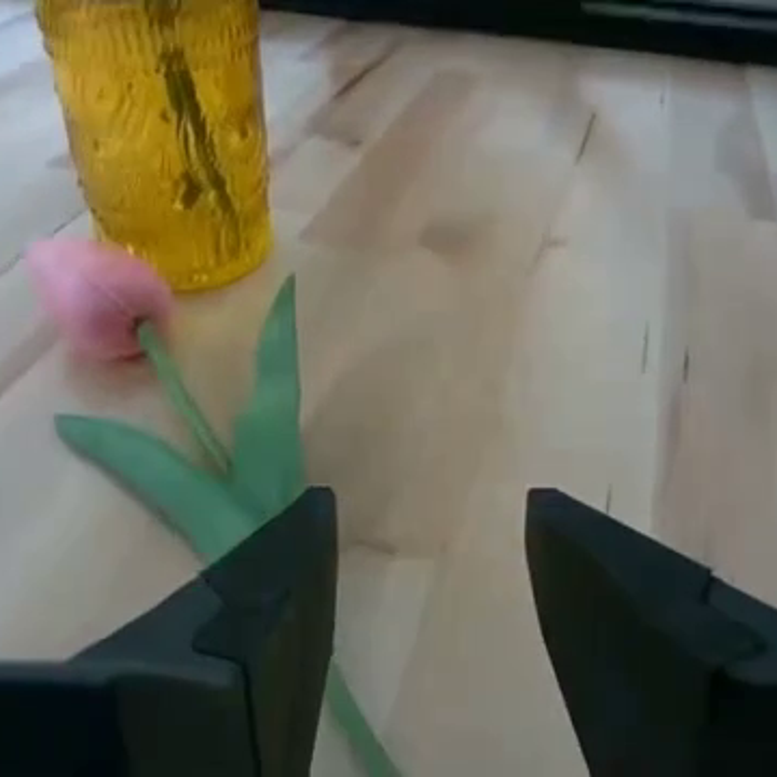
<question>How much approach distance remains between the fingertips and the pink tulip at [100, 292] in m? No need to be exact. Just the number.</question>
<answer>0.10</answer>
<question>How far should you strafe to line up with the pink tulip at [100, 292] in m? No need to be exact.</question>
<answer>0.09 to the left</answer>
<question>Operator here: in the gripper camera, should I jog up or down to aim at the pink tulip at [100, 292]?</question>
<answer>up</answer>
